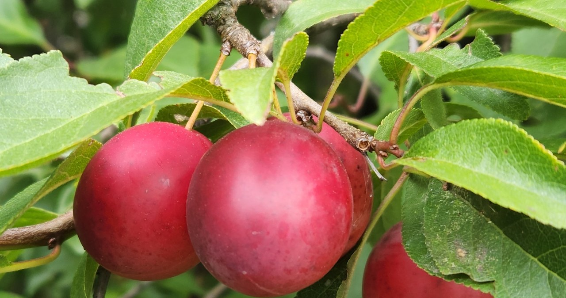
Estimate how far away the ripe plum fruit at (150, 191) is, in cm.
27.7
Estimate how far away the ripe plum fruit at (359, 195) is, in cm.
28.9
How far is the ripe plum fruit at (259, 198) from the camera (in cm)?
25.9
